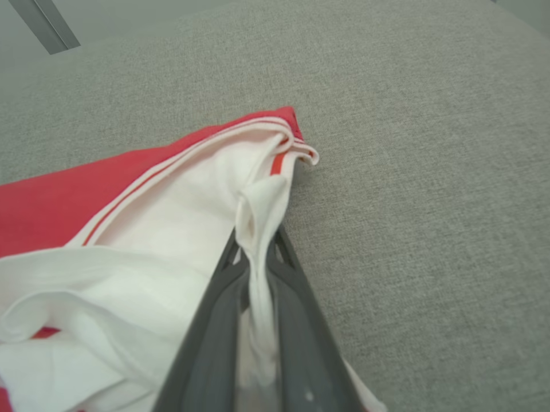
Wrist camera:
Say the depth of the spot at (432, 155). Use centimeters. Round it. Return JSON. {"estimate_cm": 16}
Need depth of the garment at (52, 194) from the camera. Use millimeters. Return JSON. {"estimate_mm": 153}
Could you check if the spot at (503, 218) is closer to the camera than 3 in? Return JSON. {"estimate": false}
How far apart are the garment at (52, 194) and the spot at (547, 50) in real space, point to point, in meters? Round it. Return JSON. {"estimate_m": 0.34}
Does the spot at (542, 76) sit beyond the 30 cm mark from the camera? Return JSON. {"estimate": false}
